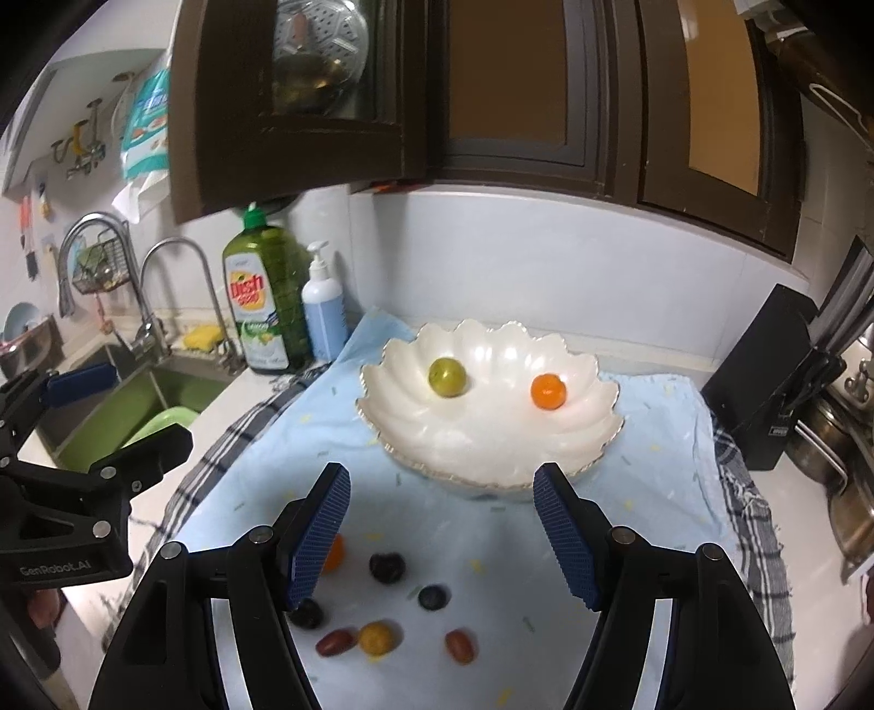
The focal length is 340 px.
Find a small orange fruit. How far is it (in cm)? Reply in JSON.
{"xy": [548, 391], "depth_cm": 38.5}
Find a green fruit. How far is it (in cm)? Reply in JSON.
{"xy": [447, 376], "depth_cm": 39.9}
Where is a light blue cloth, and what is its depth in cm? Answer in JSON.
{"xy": [491, 546], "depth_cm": 25.9}
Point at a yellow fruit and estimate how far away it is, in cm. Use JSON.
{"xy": [376, 638], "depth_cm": 17.7}
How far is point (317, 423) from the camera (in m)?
0.38
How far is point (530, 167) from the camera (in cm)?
45.9
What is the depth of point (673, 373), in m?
0.43
